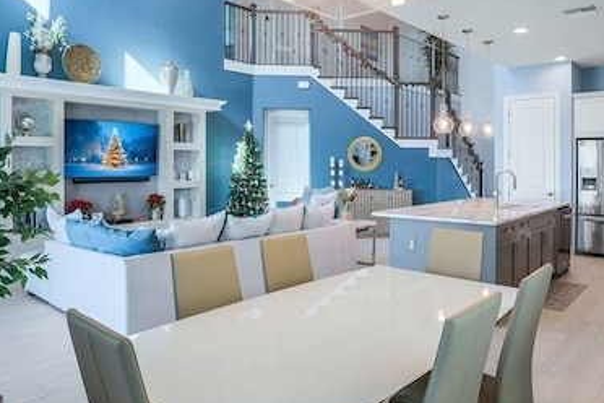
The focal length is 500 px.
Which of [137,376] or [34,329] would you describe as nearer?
[137,376]

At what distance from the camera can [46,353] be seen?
3.82 metres

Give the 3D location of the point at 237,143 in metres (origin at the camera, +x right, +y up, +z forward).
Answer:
(-1.11, 1.03, 8.76)

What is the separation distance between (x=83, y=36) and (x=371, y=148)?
4935mm

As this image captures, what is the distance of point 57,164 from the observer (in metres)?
6.51

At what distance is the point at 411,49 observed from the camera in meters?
10.1

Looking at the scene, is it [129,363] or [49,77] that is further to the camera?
[49,77]

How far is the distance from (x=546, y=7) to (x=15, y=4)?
6240mm

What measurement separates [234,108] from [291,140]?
1.35 meters

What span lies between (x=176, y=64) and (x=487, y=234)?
591 centimetres

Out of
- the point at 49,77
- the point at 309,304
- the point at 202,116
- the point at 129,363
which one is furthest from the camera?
the point at 202,116

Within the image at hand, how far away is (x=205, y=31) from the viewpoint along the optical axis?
8.45 metres

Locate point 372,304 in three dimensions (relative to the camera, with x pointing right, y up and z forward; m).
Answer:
(0.34, -0.48, 2.37)

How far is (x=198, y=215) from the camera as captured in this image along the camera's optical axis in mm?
8129

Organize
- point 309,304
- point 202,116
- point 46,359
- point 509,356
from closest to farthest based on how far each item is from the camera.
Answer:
point 509,356, point 309,304, point 46,359, point 202,116

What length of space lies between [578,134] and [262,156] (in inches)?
208

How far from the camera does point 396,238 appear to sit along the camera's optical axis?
4.71 meters

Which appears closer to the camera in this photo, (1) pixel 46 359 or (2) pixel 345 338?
(2) pixel 345 338

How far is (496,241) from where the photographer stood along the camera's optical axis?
13.4 ft

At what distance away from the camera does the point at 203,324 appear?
2.14 m

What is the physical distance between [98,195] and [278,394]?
20.9 ft

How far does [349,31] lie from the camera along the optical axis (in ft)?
30.2

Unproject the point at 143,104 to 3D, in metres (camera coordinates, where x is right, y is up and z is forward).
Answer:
(-2.28, 1.42, 7.30)
